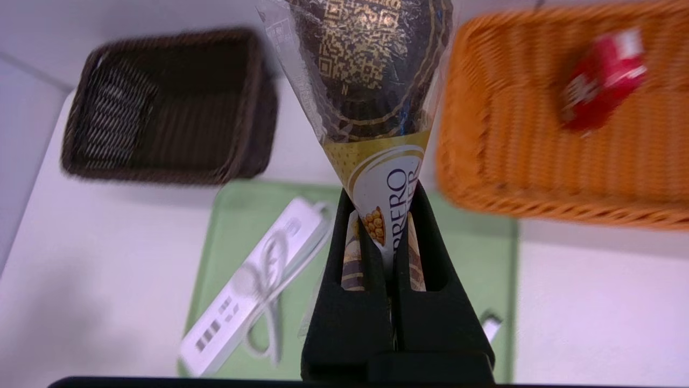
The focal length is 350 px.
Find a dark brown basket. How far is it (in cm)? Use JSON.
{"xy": [170, 124], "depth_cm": 54.9}
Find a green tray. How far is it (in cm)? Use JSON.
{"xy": [479, 235], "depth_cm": 36.9}
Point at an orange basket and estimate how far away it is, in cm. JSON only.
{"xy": [525, 168], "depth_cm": 36.6}
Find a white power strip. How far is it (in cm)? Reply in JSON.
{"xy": [213, 337], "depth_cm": 40.4}
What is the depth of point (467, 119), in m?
0.361
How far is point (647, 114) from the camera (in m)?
0.346
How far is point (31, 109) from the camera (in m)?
0.627
